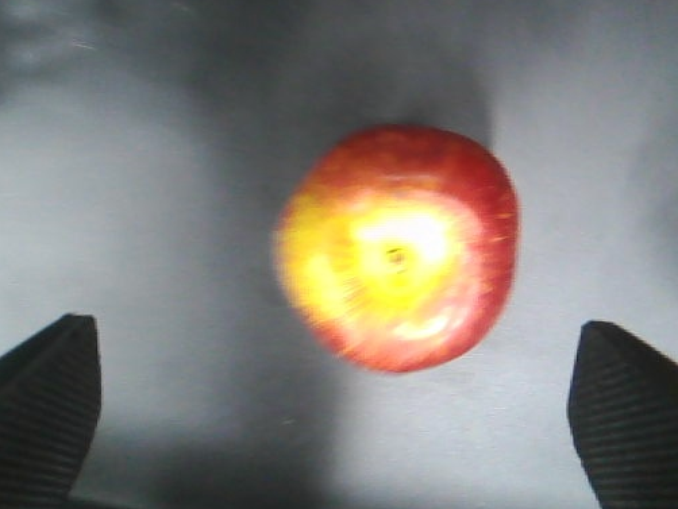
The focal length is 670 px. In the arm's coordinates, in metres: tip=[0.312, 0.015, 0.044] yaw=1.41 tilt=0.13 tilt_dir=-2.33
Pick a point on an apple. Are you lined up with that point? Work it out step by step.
Apple: pixel (397, 249)
Going straight down, the gripper lands at: (363, 244)
Error right in the image ≈ 0.009 m
Error up in the image ≈ -0.002 m
Image right, in the arm's axes = (cos(yaw), sin(yaw)) = (cos(1.41), sin(1.41)) = (0.160, 0.987)
Image up, in the arm's axes = (-sin(yaw), cos(yaw)) = (-0.987, 0.160)
Move = error right × image right + error up × image up = 0.009 × (0.160, 0.987) + (-0.002) × (-0.987, 0.160) = (0.003, 0.009) m
Goal = tip + move = (0.312, 0.015) + (0.003, 0.009) = (0.315, 0.024) m
Length of the move = √(0.003² + 0.009²) = 0.009 m
Lined up (within 0.02 m)? 0.009 < 0.02, so yes
